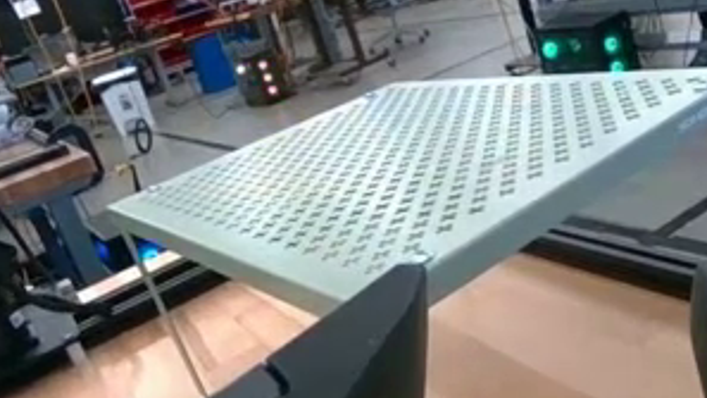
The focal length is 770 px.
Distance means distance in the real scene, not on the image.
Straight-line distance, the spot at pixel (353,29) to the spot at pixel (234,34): 0.74 meters.
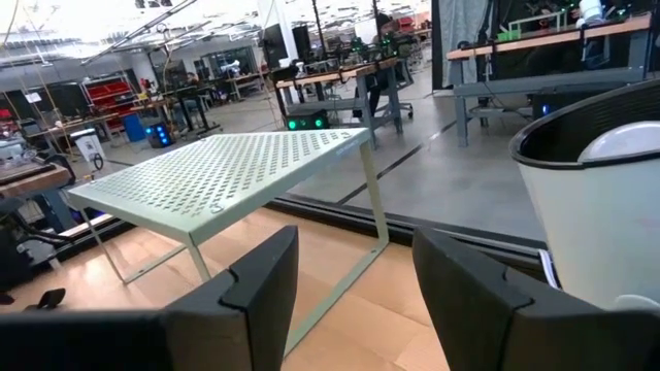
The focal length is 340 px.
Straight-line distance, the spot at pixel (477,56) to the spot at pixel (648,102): 2.87 meters.
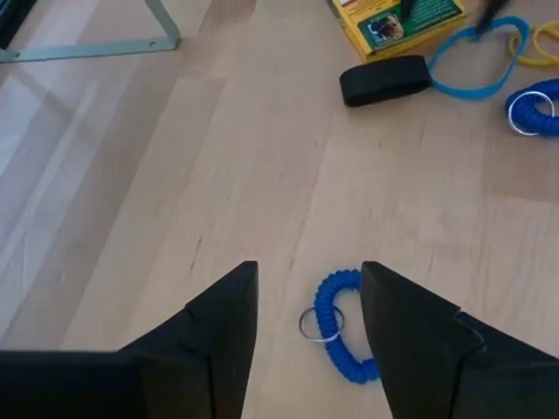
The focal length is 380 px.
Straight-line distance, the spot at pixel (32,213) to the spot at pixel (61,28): 0.22 meters.
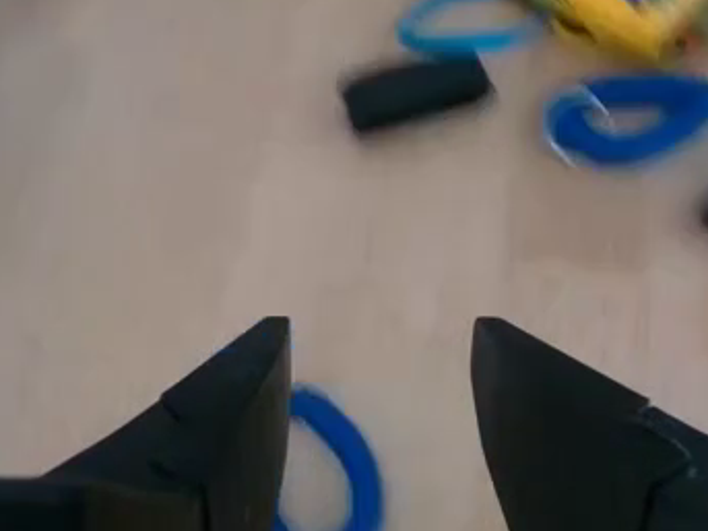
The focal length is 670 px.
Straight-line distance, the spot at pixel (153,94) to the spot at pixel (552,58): 0.16 meters.
